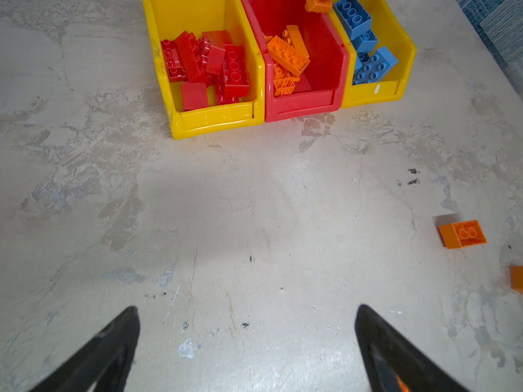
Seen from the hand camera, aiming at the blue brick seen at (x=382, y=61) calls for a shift up.
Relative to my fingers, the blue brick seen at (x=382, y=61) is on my right.
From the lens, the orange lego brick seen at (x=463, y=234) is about 12.0 inches away.
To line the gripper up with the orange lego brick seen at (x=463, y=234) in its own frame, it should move 11.8 inches to the right and 4.0 inches down.
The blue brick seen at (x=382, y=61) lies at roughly 12.7 inches from the camera.
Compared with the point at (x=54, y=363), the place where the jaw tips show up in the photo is higher.
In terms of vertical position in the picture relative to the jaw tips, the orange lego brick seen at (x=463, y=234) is further up.
